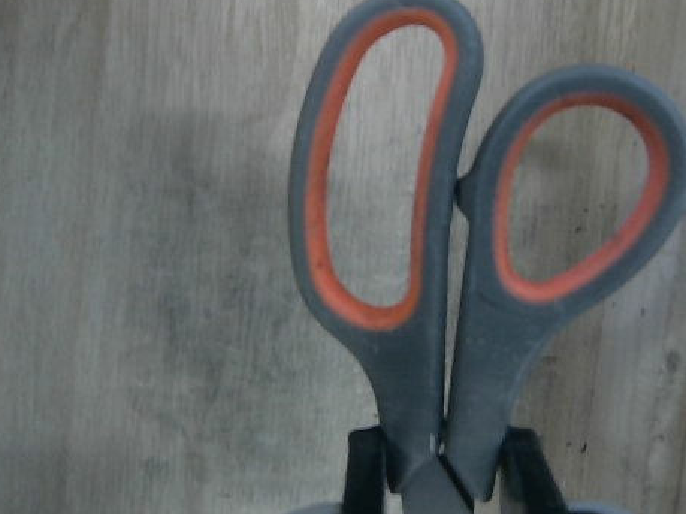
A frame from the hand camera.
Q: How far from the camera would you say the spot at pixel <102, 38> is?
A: roughly 0.190 m
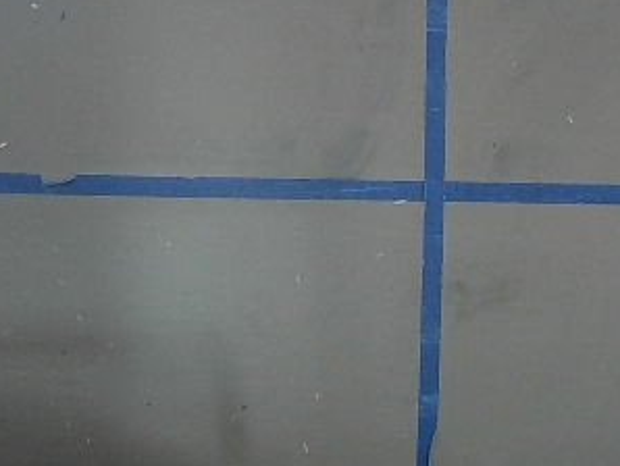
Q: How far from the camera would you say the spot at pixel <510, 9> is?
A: roughly 0.458 m
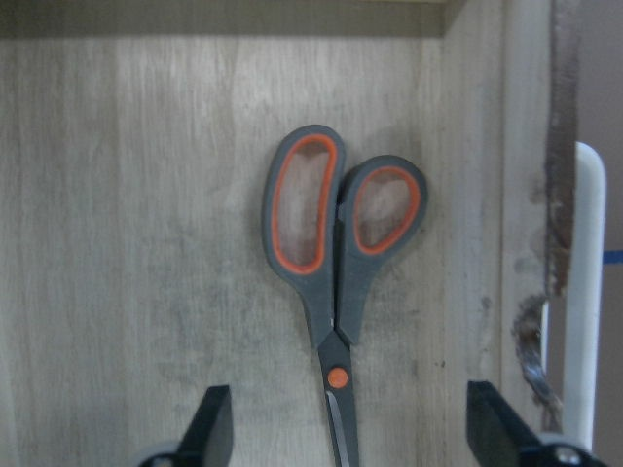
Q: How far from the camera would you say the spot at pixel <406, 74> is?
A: roughly 0.215 m
